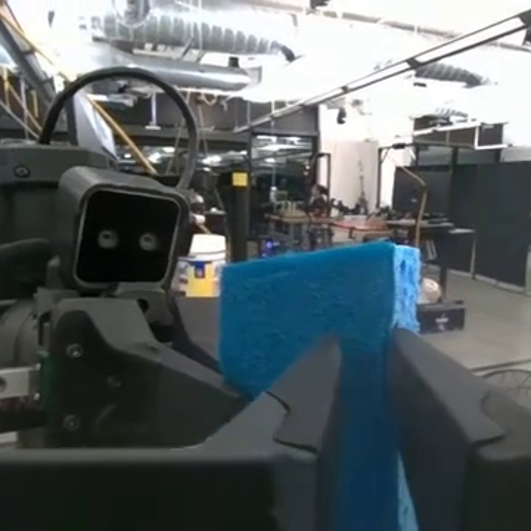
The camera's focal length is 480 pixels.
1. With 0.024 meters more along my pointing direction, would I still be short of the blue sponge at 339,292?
no
